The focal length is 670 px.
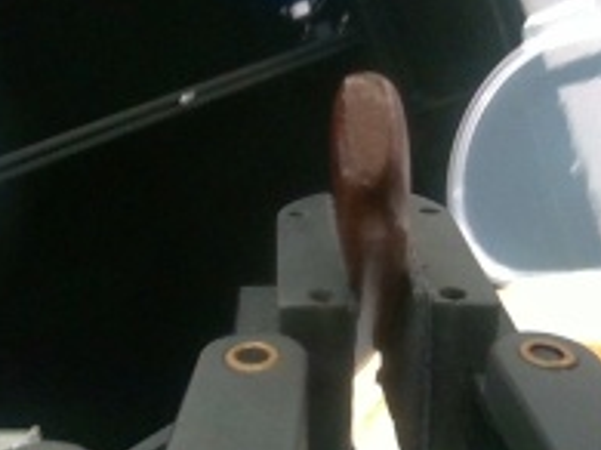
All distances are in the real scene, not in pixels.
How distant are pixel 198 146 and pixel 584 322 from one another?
1151mm

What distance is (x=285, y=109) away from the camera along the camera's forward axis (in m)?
1.510

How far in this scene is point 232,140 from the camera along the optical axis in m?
1.440

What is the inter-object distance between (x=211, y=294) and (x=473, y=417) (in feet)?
4.435

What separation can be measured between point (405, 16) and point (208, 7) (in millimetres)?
530

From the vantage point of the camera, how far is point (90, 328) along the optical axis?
1.280m

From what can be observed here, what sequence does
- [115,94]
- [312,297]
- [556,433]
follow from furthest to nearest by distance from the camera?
[115,94]
[312,297]
[556,433]

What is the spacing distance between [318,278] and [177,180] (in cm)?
131.5

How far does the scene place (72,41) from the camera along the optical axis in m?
1.264

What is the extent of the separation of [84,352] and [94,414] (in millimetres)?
119

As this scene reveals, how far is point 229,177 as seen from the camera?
4.710 ft

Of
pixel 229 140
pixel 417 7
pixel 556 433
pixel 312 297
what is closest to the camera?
pixel 556 433

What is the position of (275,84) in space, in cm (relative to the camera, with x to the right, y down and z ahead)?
(-5.6, -31.6, 150.1)

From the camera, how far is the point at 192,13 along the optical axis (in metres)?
1.413

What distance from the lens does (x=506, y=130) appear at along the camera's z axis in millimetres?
370

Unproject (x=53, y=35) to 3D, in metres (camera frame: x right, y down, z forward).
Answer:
(-0.463, -0.356, 1.245)

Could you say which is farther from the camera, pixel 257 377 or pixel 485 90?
pixel 485 90

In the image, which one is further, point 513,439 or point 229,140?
point 229,140

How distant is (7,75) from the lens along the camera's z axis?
3.924ft

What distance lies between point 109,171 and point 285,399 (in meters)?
1.289

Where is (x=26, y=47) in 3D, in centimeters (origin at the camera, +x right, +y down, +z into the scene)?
(-50.3, -32.5, 121.6)

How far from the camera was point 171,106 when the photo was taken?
1.358 metres

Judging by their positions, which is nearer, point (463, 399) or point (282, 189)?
point (463, 399)
